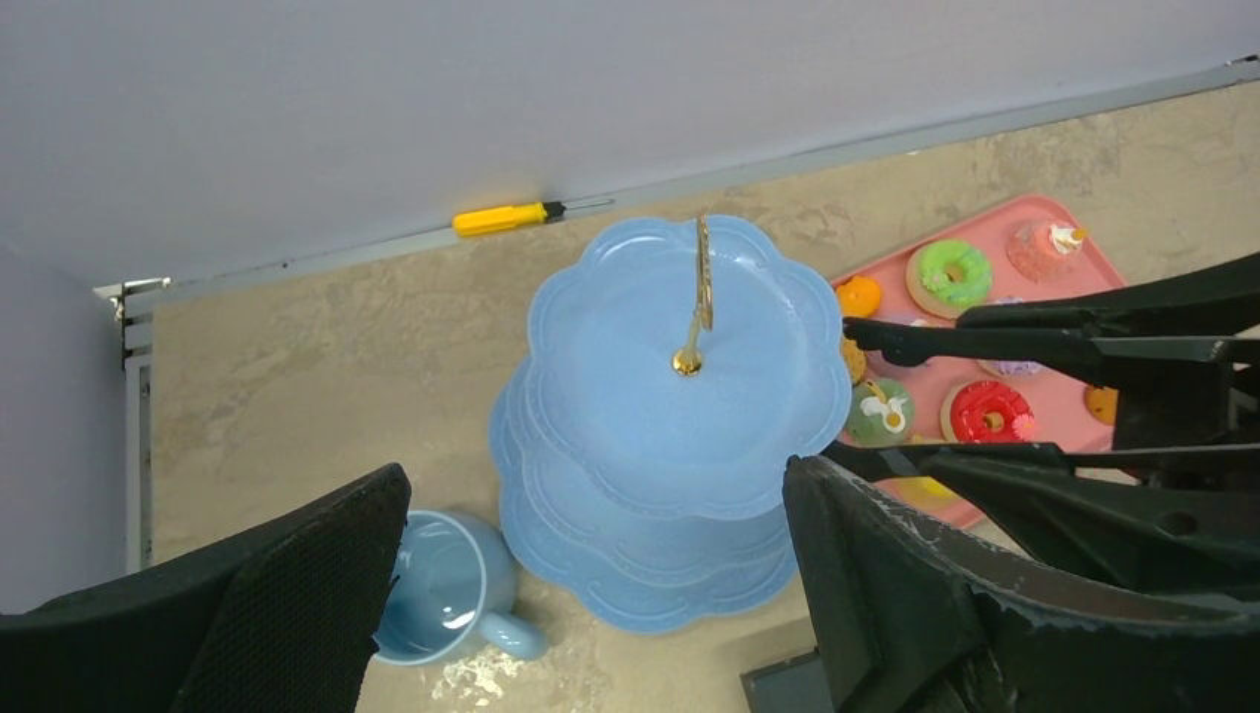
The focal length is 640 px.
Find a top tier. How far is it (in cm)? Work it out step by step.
Position in the image: (679, 441)
Edges: (591, 477), (779, 252)
Size in pixels = √((779 - 591)² + (477 - 252)²) = 293 px
True size ≈ 14.5 cm
Distance = focal length × true size / size in pixels = 640 × 14.5 / 293 = 31.7 cm
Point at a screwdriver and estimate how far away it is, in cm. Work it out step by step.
Position in the image: (510, 216)
Edges: (454, 227), (606, 199)
Size in pixels = √((606 - 454)² + (227 - 199)²) = 155 px
True size ≈ 14.0 cm
Distance = focal length × true size / size in pixels = 640 × 14.0 / 155 = 57.8 cm
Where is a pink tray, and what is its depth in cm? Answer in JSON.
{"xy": [1052, 392], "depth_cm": 52.4}
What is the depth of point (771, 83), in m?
0.530
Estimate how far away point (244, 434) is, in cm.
49.8
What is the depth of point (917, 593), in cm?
8.9
